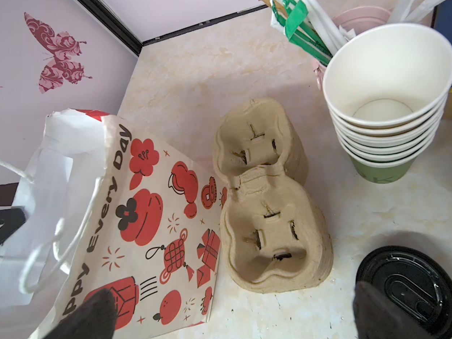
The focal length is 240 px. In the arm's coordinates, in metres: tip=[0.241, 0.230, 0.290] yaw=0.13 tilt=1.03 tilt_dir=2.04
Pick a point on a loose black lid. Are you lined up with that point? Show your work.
Loose black lid: pixel (410, 287)
Going straight down, the gripper lands at: (343, 299)
Gap right in the picture ≈ 0.074 m
Gap up in the picture ≈ 0.011 m
Picture right, in the arm's axes = (cos(yaw), sin(yaw)) = (cos(0.13), sin(0.13)) = (0.992, 0.130)
Picture up, in the arm's axes = (-sin(yaw), cos(yaw)) = (-0.130, 0.992)
Move = gap right × picture right + gap up × picture up = 0.074 × (0.992, 0.130) + 0.011 × (-0.130, 0.992) = (0.072, 0.021) m
Goal = tip + move = (0.241, 0.230) + (0.072, 0.021) = (0.313, 0.251) m
Distance to move = √(0.072² + 0.021²) = 0.075 m
Lined up (within 0.02 m)? 0.075 ≥ 0.02, so no
